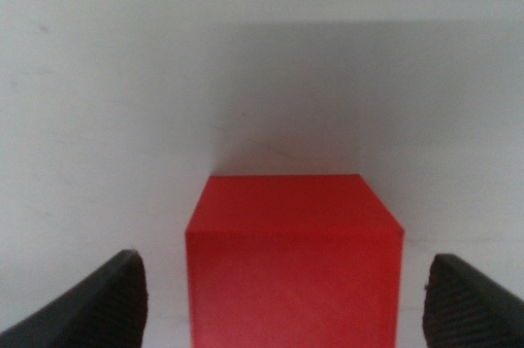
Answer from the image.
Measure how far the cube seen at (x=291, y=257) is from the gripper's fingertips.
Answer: 2.0 centimetres
